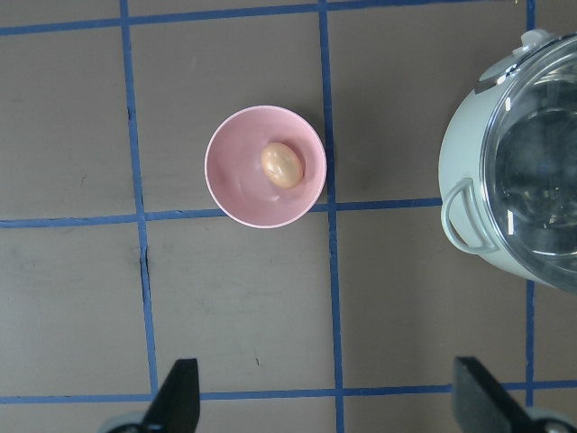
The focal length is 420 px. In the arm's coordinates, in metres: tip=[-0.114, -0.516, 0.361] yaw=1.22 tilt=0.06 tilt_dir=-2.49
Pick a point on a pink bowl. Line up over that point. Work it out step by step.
Pink bowl: at (241, 189)
Going straight down, the gripper lands at: (315, 242)
Gap right in the picture: about -0.089 m
Gap up in the picture: about 0.066 m
Picture right, in the arm's axes = (cos(yaw), sin(yaw)) = (cos(1.22), sin(1.22)) = (0.344, 0.939)
Picture up, in the arm's axes = (-sin(yaw), cos(yaw)) = (-0.939, 0.344)
Move = gap right * picture right + gap up * picture up = -0.089 * (0.344, 0.939) + 0.066 * (-0.939, 0.344) = (-0.093, -0.061) m
New position = tip + move = (-0.114, -0.516) + (-0.093, -0.061) = (-0.207, -0.577) m
Distance to move = sqrt((-0.093)^2 + (-0.061)^2) = 0.111 m
Lined up to begin with (within 0.02 m)? 0.111 >= 0.02, so no
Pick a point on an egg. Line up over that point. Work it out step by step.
Egg: at (281, 164)
Going straight down, the gripper lands at: (315, 242)
Gap right in the picture: about -0.038 m
Gap up in the picture: about 0.095 m
Picture right, in the arm's axes = (cos(yaw), sin(yaw)) = (cos(1.22), sin(1.22)) = (0.344, 0.939)
Picture up, in the arm's axes = (-sin(yaw), cos(yaw)) = (-0.939, 0.344)
Move = gap right * picture right + gap up * picture up = -0.038 * (0.344, 0.939) + 0.095 * (-0.939, 0.344) = (-0.102, -0.003) m
New position = tip + move = (-0.114, -0.516) + (-0.102, -0.003) = (-0.216, -0.519) m
Distance to move = sqrt((-0.102)^2 + (-0.003)^2) = 0.102 m
Lined up to begin with (within 0.02 m)? 0.102 >= 0.02, so no
